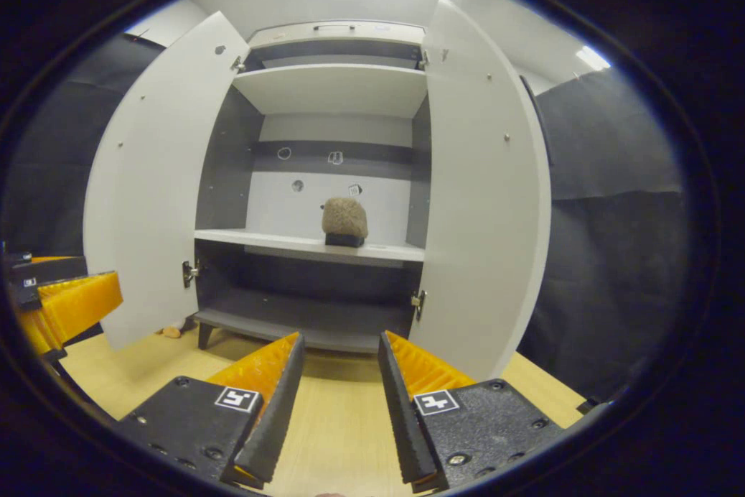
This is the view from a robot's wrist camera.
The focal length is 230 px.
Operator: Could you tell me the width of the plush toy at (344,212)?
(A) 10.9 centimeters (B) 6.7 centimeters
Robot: B
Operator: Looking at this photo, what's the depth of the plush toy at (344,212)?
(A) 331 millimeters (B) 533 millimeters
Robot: A
